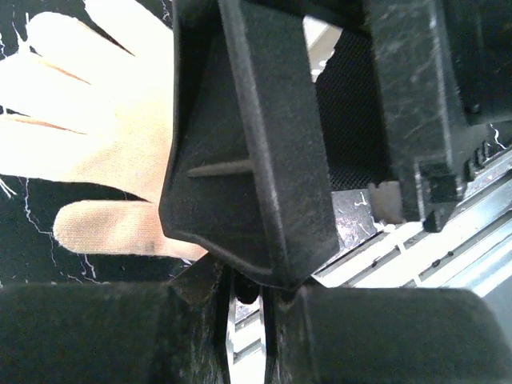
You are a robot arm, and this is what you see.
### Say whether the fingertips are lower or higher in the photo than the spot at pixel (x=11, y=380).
Higher.

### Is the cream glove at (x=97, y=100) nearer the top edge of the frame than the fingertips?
Yes.

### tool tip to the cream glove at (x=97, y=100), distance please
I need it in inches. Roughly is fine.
5 inches.

